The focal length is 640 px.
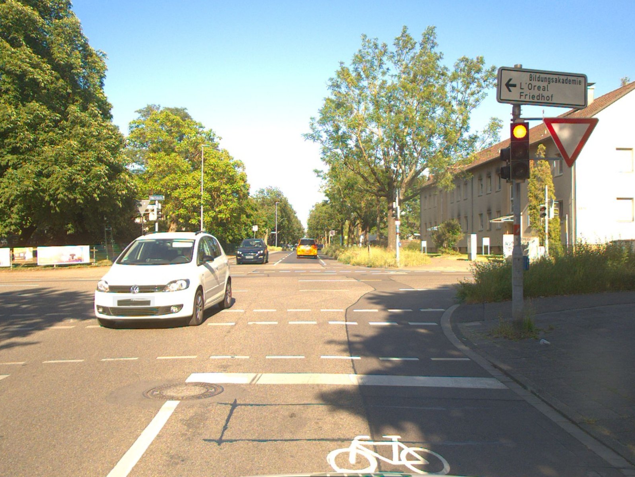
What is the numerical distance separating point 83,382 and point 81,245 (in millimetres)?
33578

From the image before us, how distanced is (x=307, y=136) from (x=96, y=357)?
31.5m

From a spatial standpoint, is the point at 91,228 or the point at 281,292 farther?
the point at 91,228

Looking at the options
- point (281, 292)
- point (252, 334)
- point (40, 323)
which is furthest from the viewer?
point (281, 292)

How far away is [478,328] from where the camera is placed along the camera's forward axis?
1048cm

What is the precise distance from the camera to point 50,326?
37.1 feet

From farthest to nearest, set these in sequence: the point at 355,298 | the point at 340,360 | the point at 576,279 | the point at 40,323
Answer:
the point at 355,298 → the point at 576,279 → the point at 40,323 → the point at 340,360

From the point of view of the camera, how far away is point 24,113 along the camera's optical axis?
1181 inches

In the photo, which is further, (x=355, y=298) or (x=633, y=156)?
(x=633, y=156)

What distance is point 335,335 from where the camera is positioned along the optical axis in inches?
384

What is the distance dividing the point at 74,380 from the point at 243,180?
47956 mm

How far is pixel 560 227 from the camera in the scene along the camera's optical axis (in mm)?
33480

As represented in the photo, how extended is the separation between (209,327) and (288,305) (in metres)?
3.36

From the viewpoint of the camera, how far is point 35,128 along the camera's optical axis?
30384mm

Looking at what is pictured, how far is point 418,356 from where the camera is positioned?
834 cm

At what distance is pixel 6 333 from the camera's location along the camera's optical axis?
427 inches

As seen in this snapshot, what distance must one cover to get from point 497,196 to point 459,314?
1519 inches

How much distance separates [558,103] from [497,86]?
108 centimetres

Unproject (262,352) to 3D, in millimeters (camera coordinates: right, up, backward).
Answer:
(-715, -1420, -8417)

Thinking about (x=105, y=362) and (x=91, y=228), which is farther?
(x=91, y=228)

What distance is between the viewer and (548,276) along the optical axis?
47.0 feet

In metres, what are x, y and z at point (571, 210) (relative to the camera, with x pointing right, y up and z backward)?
(14.91, 1.59, -37.33)

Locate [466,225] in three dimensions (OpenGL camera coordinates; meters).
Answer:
(13.40, 1.15, -57.34)
